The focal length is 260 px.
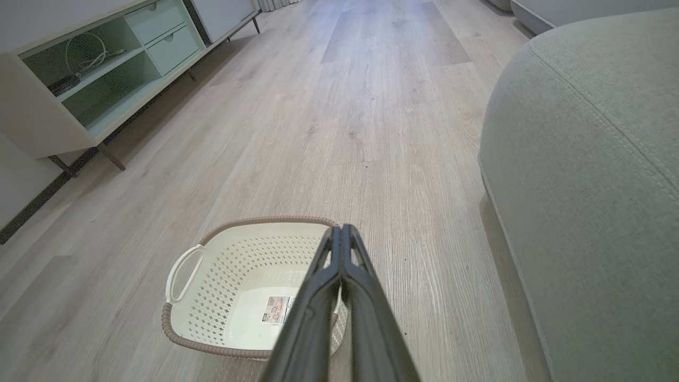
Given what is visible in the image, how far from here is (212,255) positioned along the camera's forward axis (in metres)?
0.530

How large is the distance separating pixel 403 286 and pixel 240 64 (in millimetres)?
1937

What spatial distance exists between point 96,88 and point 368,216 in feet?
5.307

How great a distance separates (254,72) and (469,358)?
5.859 feet

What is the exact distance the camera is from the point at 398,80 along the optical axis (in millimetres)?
1163

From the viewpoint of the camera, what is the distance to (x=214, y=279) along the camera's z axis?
0.531m

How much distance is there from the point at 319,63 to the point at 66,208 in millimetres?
1395

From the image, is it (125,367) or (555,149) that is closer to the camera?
(555,149)

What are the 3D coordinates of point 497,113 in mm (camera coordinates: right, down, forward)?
(268, -131, 442)

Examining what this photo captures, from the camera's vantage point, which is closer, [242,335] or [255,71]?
[242,335]

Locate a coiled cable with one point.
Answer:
(80, 53)

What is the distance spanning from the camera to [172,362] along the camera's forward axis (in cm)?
52.3

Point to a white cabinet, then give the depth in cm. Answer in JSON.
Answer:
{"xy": [48, 121], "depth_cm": 91.3}

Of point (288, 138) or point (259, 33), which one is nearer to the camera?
point (288, 138)

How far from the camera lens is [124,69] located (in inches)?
52.59

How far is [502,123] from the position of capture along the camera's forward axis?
16.58 inches

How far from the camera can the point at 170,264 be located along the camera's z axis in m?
0.710

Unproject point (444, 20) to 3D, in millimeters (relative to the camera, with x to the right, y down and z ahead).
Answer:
(644, -1041, 1584)

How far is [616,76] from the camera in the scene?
0.846ft
